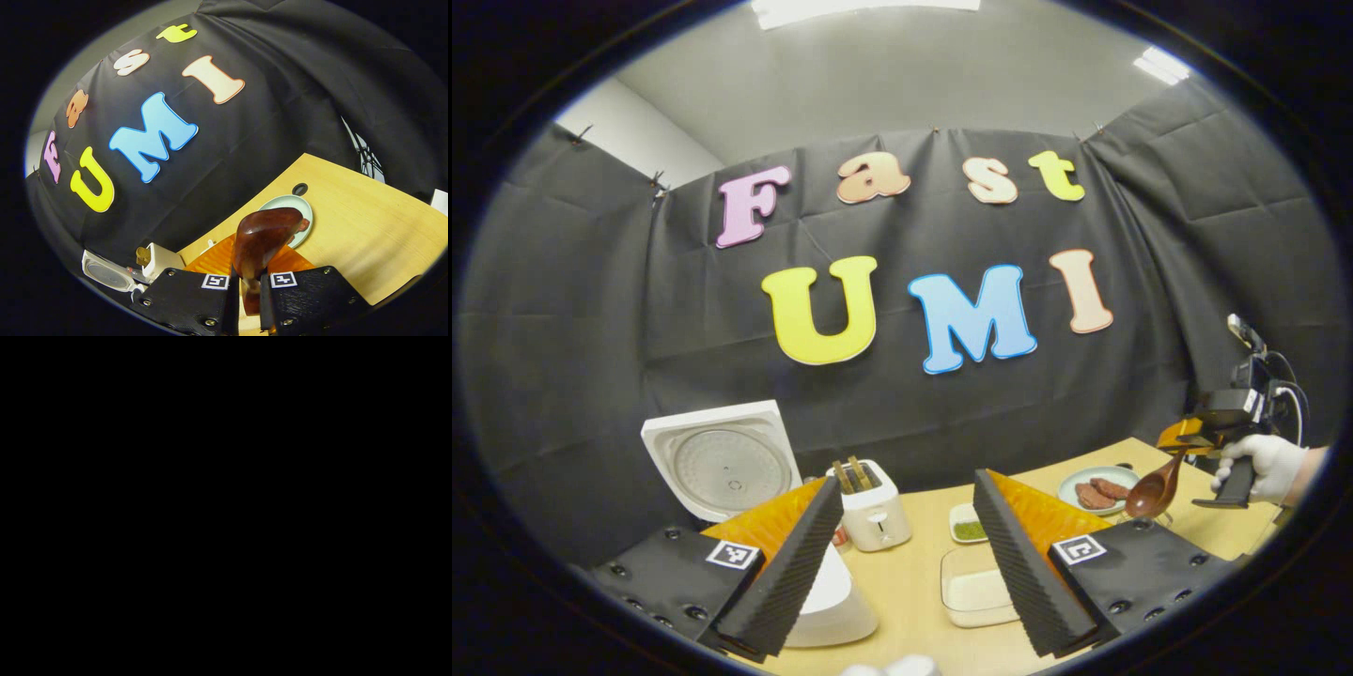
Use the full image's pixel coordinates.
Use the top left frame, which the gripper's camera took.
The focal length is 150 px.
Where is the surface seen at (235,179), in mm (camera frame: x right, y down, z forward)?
(49, 54, 658)

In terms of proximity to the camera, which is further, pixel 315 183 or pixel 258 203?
pixel 258 203

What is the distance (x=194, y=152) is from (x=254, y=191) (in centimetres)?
33.1

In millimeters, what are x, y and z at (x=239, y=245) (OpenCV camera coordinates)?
(6, 45, 67)

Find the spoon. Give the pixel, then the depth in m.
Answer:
[264,238], 0.060 m

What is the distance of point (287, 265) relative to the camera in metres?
0.075

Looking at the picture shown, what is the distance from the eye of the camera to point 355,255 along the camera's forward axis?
0.500 ft

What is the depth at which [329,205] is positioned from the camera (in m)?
0.296

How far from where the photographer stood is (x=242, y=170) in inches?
25.60

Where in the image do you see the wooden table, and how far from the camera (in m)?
[367, 233], 0.164 m

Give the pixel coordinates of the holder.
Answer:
(160, 261)

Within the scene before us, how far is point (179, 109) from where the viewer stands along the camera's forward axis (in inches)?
23.37

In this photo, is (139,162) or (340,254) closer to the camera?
(340,254)

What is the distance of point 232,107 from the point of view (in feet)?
1.955

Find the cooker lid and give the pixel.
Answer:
(105, 276)

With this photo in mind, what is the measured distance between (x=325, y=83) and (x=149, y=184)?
0.903m

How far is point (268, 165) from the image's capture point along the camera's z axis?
0.645 meters

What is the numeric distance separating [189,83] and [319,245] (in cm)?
79.6

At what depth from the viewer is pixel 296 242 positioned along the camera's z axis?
27.1 centimetres

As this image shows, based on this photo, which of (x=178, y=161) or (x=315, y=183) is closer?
(x=315, y=183)

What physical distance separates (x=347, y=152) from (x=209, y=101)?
726 mm
